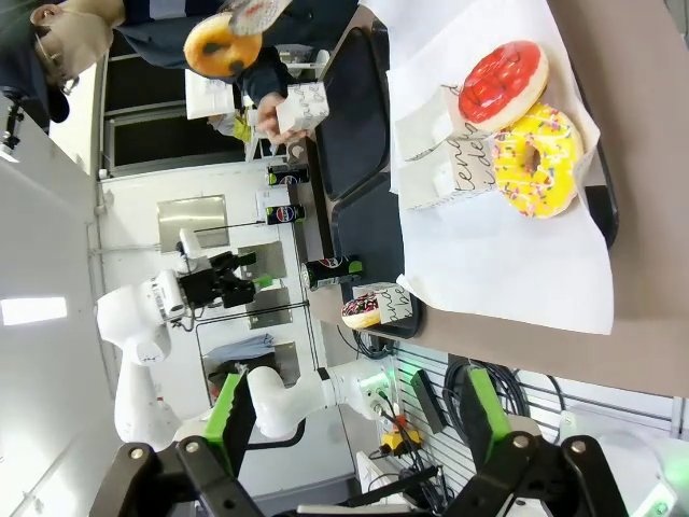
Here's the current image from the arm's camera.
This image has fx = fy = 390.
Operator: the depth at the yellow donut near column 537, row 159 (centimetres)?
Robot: Estimated at 28.0 centimetres.
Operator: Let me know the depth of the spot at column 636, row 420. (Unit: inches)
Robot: I'd say 13.7 inches.
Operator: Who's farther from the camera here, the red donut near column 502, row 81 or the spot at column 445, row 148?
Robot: The spot at column 445, row 148 is further away.
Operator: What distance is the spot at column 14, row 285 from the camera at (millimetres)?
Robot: Around 1543 millimetres.
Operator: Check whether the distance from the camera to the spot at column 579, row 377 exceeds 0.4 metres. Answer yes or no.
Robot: No
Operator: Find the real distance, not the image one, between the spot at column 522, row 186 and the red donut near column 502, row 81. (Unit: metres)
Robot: That's roughly 0.087 metres.
